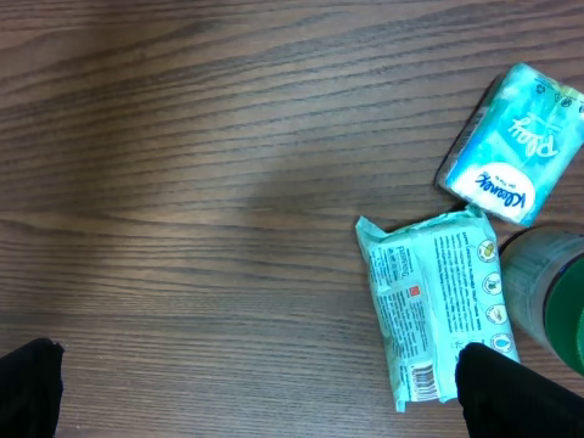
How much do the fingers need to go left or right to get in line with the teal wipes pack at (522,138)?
I'd say 13.4 cm to the right.
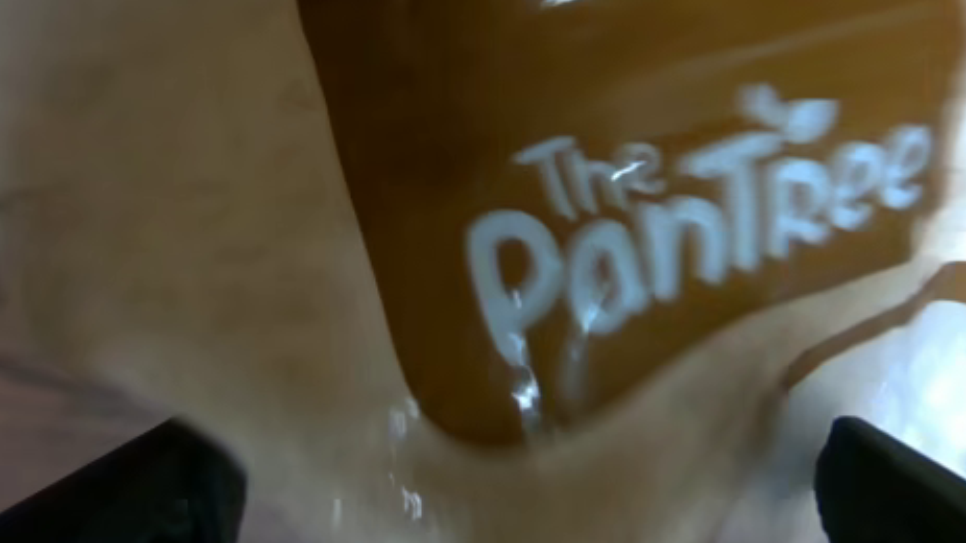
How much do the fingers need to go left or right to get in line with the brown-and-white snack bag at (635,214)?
I'd say 1.7 cm to the right.
